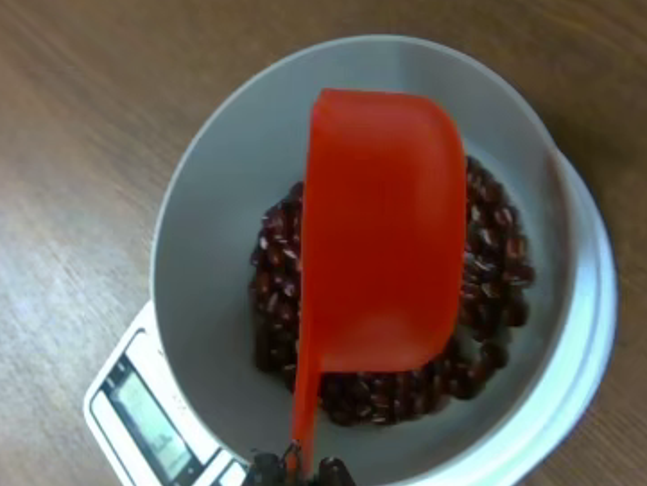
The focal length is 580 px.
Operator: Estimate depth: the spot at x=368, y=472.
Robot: About 5.8 in
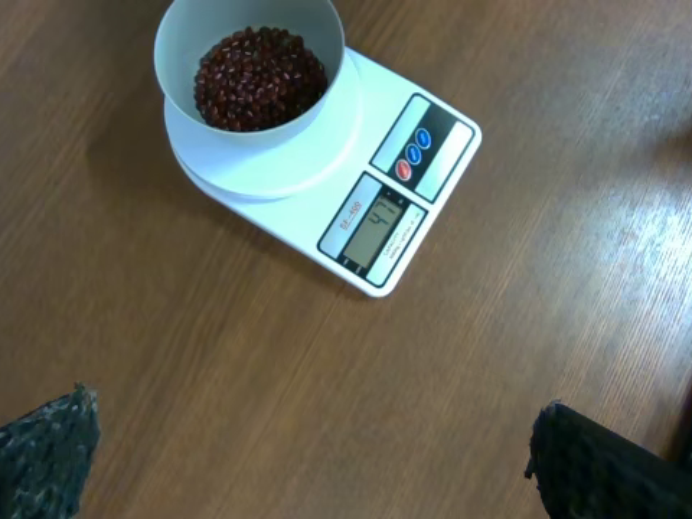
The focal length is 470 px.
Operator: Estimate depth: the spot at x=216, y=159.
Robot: About 12.8 in
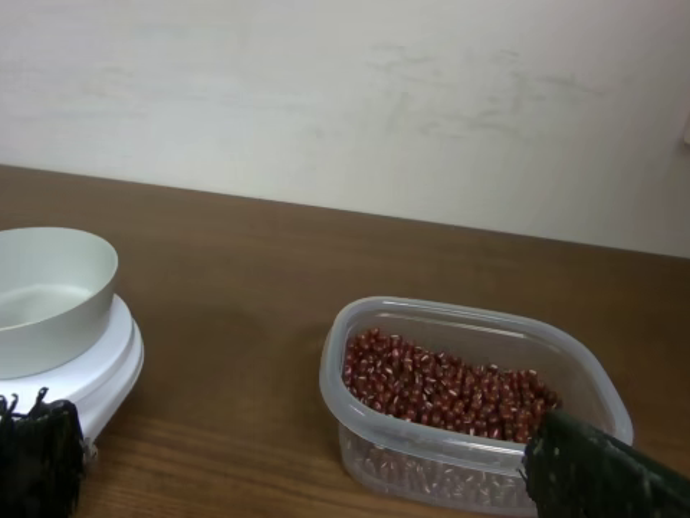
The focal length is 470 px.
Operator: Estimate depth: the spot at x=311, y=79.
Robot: About 22.0 in
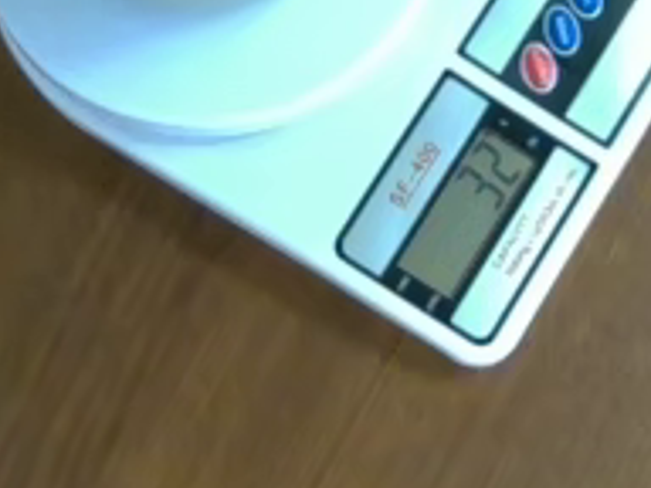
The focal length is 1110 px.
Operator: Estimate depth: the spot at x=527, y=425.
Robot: About 13.3 in
